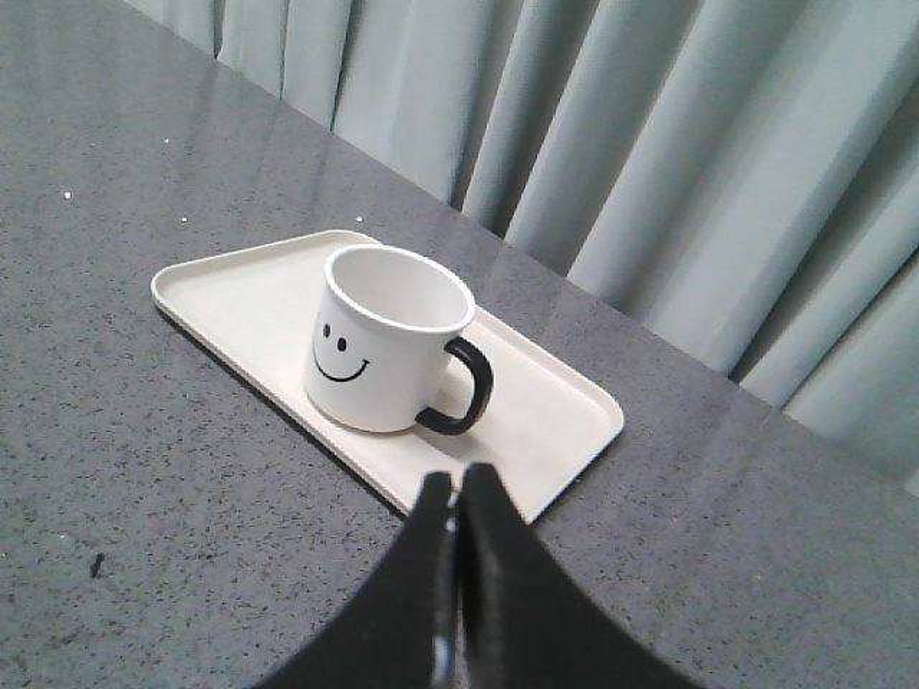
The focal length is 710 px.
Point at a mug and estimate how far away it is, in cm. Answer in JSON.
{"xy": [388, 391], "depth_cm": 41.2}
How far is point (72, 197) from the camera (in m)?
0.56
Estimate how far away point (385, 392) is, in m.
0.41
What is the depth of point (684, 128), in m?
0.63
